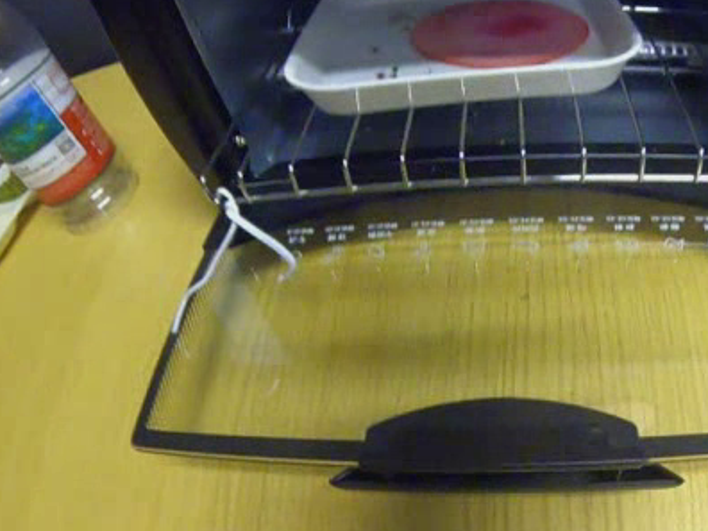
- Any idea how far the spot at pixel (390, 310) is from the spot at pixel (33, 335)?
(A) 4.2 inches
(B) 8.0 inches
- (B)
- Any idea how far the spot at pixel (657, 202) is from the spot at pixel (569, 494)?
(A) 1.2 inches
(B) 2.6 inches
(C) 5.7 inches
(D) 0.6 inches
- (C)
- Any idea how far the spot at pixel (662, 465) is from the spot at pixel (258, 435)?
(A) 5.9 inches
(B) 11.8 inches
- (A)
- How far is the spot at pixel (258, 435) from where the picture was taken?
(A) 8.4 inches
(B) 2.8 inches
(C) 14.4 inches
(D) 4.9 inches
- (A)
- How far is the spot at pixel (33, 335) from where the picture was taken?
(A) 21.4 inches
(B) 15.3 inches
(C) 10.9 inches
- (C)
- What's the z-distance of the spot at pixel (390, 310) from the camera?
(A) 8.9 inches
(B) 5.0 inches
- (A)
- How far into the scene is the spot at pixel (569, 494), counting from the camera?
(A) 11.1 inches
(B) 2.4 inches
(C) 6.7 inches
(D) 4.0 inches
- (C)
